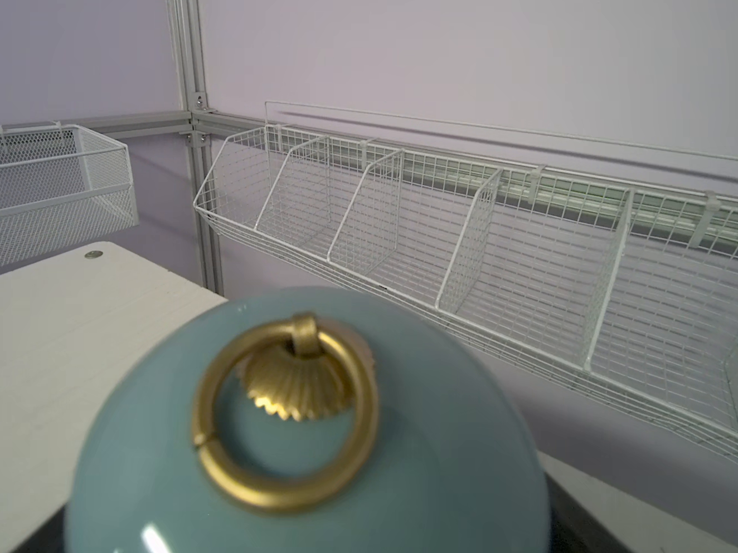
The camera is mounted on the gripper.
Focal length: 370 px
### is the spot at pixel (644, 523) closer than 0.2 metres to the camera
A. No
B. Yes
B. Yes

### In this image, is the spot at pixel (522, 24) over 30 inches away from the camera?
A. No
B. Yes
A. No

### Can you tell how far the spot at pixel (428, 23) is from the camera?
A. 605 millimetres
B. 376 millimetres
B. 376 millimetres

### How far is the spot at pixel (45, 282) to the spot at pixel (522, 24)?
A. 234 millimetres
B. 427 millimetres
B. 427 millimetres

